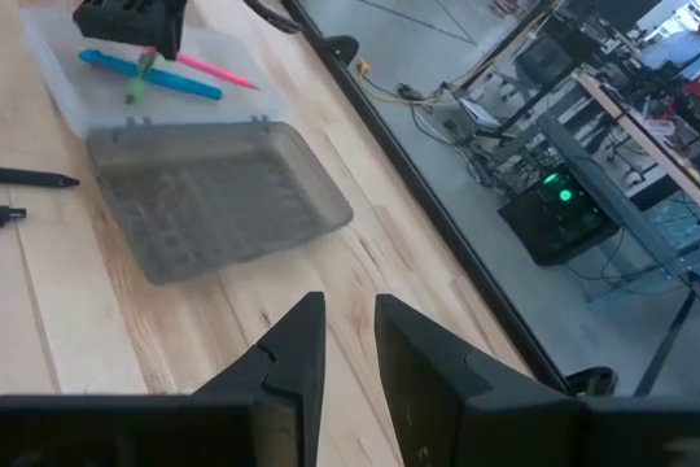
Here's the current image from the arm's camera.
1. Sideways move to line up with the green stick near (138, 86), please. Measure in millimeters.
178 millimeters to the left, approximately.
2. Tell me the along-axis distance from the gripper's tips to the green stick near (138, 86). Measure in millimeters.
330 millimeters or so.
